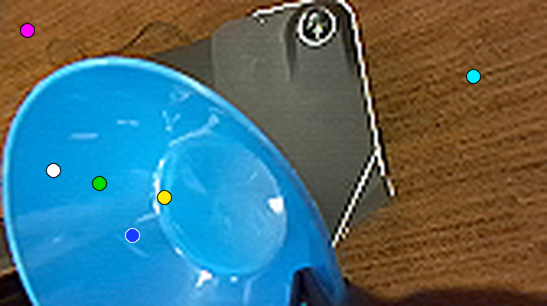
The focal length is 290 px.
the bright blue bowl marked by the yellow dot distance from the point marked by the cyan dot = 66.5 centimetres
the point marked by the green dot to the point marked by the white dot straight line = 2.3 centimetres
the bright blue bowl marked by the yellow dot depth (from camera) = 18.2 centimetres
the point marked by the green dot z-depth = 16.5 centimetres
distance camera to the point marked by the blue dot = 17.5 centimetres
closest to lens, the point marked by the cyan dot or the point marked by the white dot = The point marked by the white dot
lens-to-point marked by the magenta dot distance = 95.8 centimetres
